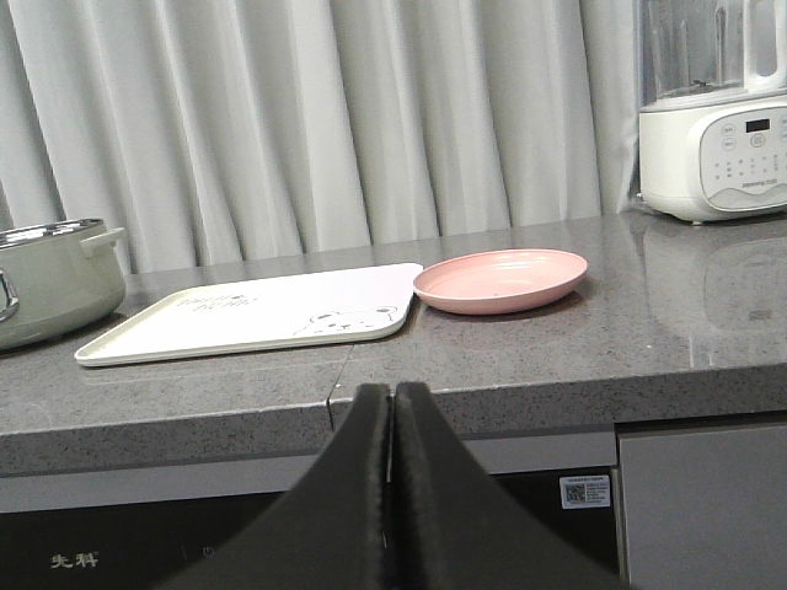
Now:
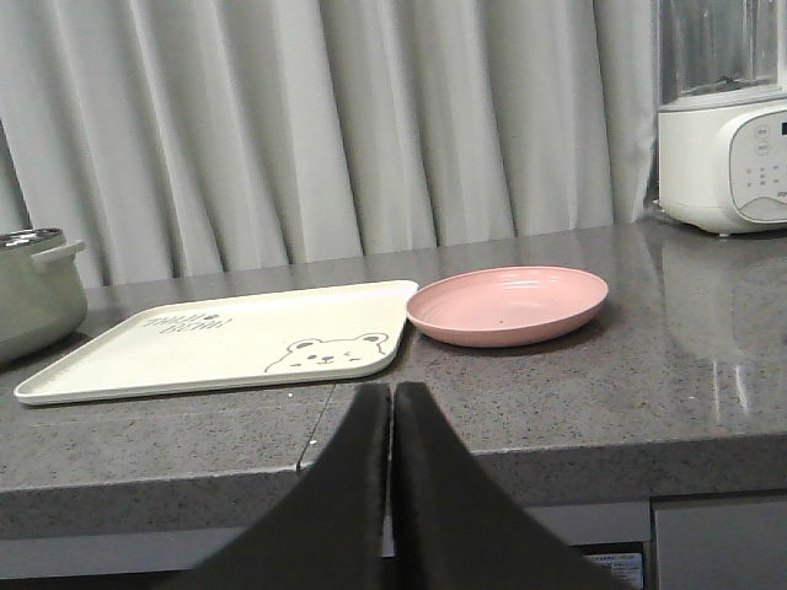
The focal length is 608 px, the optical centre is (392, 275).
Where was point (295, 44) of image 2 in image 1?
[310, 52]
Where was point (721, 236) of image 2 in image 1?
[694, 224]
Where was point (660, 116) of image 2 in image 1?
[641, 116]
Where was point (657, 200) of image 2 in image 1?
[640, 193]
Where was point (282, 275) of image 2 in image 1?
[298, 263]
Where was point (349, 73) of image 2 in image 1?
[359, 78]
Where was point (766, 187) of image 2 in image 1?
[732, 179]
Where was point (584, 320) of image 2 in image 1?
[566, 290]
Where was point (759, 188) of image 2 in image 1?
[726, 180]
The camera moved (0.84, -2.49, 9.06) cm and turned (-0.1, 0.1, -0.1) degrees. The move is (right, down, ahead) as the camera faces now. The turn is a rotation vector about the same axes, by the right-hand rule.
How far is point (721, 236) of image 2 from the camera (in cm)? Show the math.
In image 1: (694, 224)
Lens distortion: small
With the camera's turn undone = (694, 224) rotated by (0.1, -0.1, 0.1) degrees = (693, 224)
Disparity in x = 693 − 721 = -28 px
Pixels from centre = 693 − 392 = 301 px
Depth = (focal length × move right − pixels from centre × move ahead) ÷ disparity = (608 × 0.84 − 301 × 9.06) ÷ (-28) = (510.72 − 2727.06) ÷ (-28) = -2216.34 ÷ (-28) = 79.2 cm
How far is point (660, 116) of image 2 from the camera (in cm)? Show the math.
In image 1: (641, 116)
Lens distortion: small
With the camera's turn undone = (641, 116) rotated by (0.1, -0.1, 0.1) degrees = (640, 115)
Disparity in x = 640 − 660 = -20 px
Pixels from centre = 640 − 392 = 248 px
Depth = (focal length × move right − pixels from centre × move ahead) ÷ disparity = (608 × 0.84 − 248 × 9.06) ÷ (-20) = (510.72 − 2246.88) ÷ (-20) = -1736.16 ÷ (-20) = 86.8 cm
